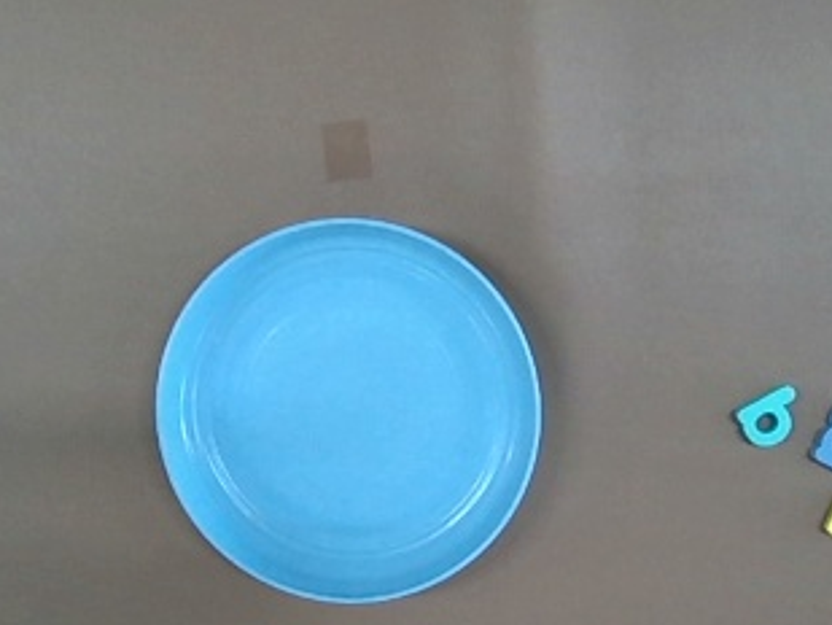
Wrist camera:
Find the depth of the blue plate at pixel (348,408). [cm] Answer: 55.1 centimetres
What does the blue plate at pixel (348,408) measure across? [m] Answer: 0.196 metres
